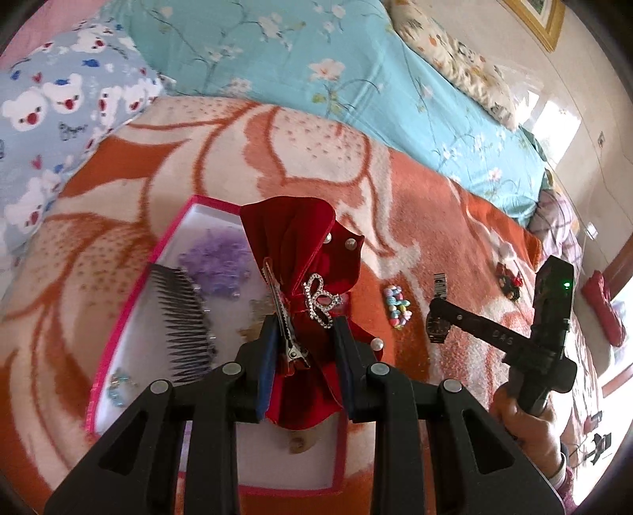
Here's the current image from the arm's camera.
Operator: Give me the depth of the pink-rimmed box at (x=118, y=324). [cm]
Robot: about 15.7 centimeters
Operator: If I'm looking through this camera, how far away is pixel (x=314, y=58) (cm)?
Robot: about 34.6 centimeters
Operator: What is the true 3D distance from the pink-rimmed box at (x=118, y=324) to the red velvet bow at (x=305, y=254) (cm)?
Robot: about 17.2 centimeters
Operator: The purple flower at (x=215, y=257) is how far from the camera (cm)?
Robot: about 22.9 centimeters
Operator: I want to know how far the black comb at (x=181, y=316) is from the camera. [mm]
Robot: about 186 millimeters
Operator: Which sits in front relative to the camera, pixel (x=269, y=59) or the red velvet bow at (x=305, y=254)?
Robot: the red velvet bow at (x=305, y=254)
